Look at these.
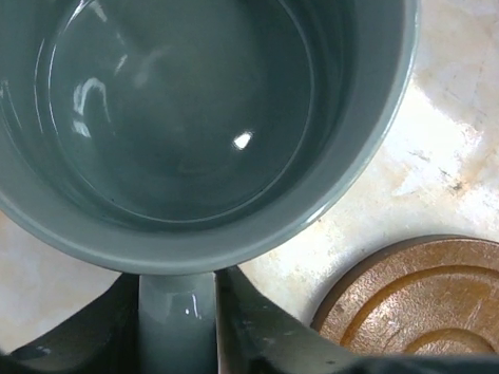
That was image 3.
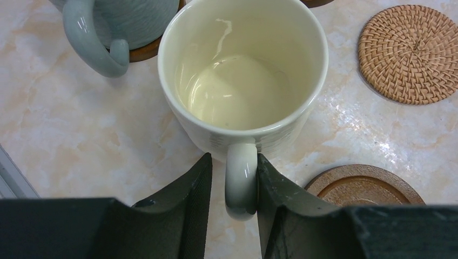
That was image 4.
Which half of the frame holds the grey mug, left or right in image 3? left
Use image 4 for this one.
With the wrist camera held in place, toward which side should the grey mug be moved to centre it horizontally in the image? right
